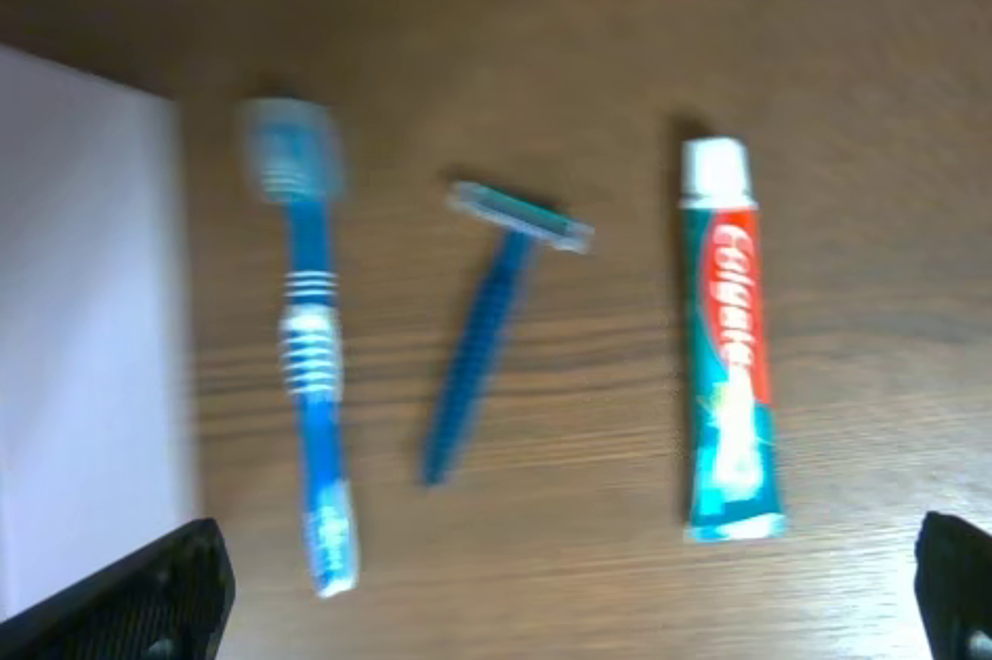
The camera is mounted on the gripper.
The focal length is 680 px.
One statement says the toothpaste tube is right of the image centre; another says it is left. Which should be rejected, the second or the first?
the second
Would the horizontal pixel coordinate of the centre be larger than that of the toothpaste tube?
no
